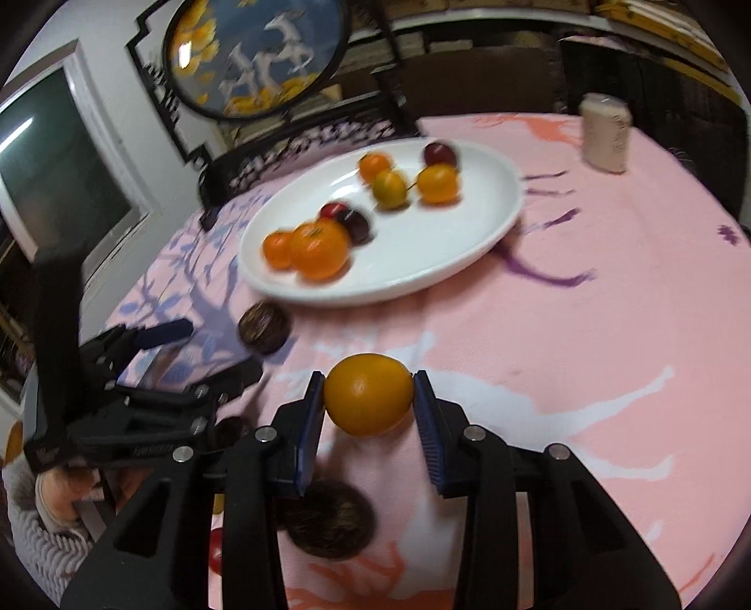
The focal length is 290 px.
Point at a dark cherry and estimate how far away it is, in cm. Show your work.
Location: (353, 221)
Edge pixels: (344, 210), (367, 241)
Size in pixels = √((367 − 344)² + (241 − 210)²) = 39 px
Actual size ≈ 3.1 cm
Depth = focal length × actual size ÷ size in pixels = 290 × 3.1 ÷ 39 = 23.1 cm
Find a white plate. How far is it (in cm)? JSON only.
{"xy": [418, 246], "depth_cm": 21.5}
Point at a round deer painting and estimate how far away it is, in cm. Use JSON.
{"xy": [249, 77], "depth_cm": 31.4}
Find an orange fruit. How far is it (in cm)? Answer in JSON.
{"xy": [369, 390], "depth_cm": 10.7}
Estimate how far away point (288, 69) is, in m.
0.319
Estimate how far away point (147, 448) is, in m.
0.085
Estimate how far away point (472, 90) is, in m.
0.789
